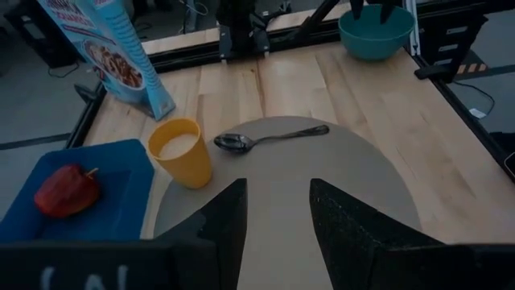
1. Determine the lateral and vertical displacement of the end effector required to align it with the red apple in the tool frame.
31.0 cm left, 14.9 cm down
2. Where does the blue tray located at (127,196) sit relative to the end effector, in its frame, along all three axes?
20.1 cm left, 13.8 cm down, 23.0 cm forward
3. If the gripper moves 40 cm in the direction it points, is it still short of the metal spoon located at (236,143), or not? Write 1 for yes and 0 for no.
0
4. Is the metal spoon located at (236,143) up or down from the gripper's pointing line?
down
